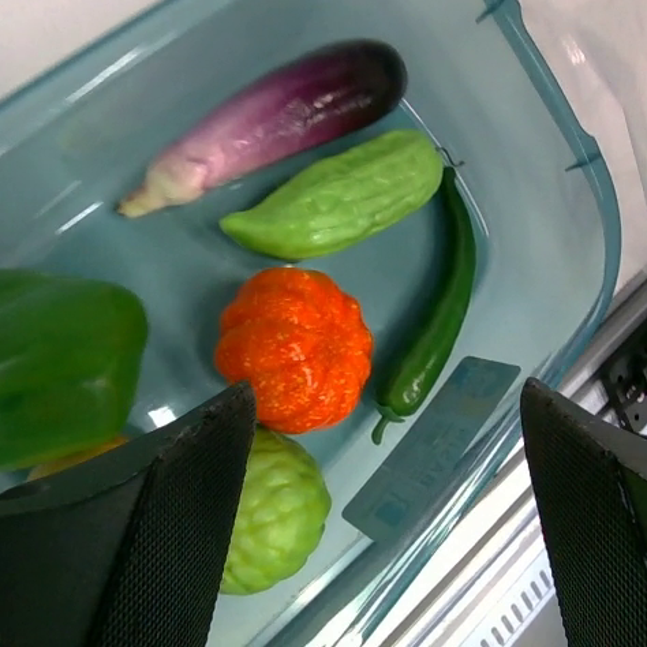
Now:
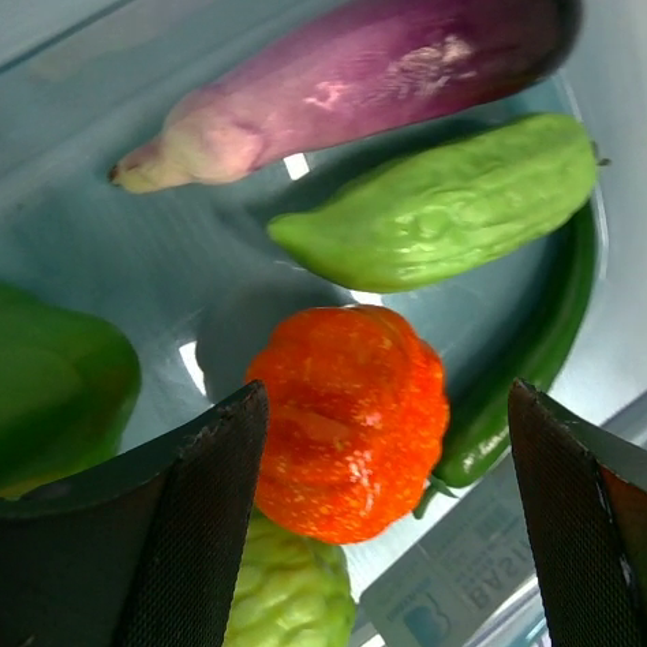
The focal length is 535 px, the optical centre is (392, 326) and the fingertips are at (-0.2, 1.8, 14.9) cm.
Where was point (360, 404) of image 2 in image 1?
[291, 310]
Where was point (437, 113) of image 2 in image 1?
[319, 139]
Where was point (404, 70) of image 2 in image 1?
[289, 114]
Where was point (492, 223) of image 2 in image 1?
[366, 197]
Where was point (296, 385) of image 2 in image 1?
[250, 309]
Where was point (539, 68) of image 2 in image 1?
[384, 103]
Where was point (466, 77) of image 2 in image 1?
[332, 113]
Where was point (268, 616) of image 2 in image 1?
[256, 479]
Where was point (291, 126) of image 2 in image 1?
[224, 157]
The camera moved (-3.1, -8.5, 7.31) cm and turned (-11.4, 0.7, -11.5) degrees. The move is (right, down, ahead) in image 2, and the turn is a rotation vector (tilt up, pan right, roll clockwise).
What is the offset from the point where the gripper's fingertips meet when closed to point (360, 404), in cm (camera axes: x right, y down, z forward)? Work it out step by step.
In image 1: (291, 310)
Lens distortion: small
With the camera's turn undone = (291, 310) rotated by (11.4, -0.7, 11.5) degrees = (297, 180)
Disparity in y = 180 - 404 = -224 px
Pixels from centre = 180 - 326 = -146 px
Depth = (focal length * move down - pixels from centre * move ahead) / disparity = (535 * (-8.5) - (-146) * 7.31) / (-224) = (-4547.5 - (-1067.26)) / (-224) = -3480.24 / (-224) = 15.5 cm
Right of the camera = (x - centre x) * depth / focal length = (360 - 392) * 15.5 / 535 = -0.9 cm
Down from the camera = (y - centre y) * depth / focal length = (404 - 326) * 15.5 / 535 = 2.3 cm
From the fingertips = (right, down, depth) - fingertips = (-0.9, 2.3, 15.5) - (-0.2, 1.8, 14.9) = (-0.7, 0.5, 0.6) cm
Would closing now pinch that exact spot? yes
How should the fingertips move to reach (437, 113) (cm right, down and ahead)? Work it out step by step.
In image 1: (319, 139)
Lens distortion: small
With the camera's turn undone = (319, 139) rotated by (11.4, -0.7, 11.5) degrees = (359, -4)
Disparity in y = -4 - 113 = -117 px
Pixels from centre = -4 - 326 = -330 px
Depth = (focal length * move down - pixels from centre * move ahead) / disparity = (535 * (-8.5) - (-330) * 7.31) / (-117) = (-4547.5 - (-2412.3)) / (-117) = -2135.2 / (-117) = 18.2 cm
Right of the camera = (x - centre x) * depth / focal length = (437 - 392) * 18.2 / 535 = 1.5 cm
Down from the camera = (y - centre y) * depth / focal length = (113 - 326) * 18.2 / 535 = -7.2 cm
From the fingertips = (right, down, depth) - fingertips = (1.5, -7.2, 18.2) - (-0.2, 1.8, 14.9) = (1.7, -9.0, 3.3) cm
Would closing now pinch that exact spot? no
